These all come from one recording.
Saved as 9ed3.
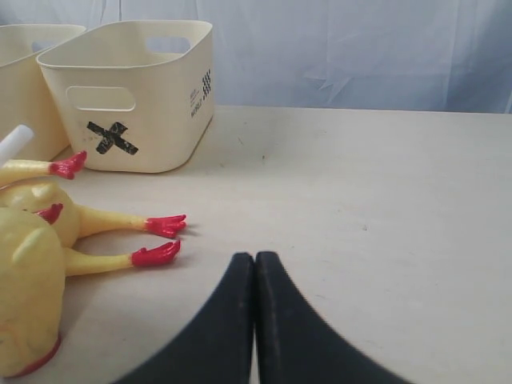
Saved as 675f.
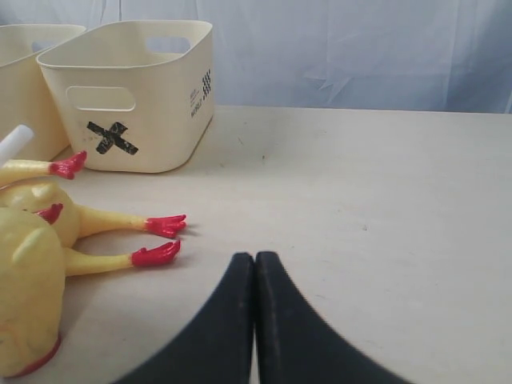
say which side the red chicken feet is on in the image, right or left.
Left.

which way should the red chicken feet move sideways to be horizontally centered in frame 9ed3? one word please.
Right.

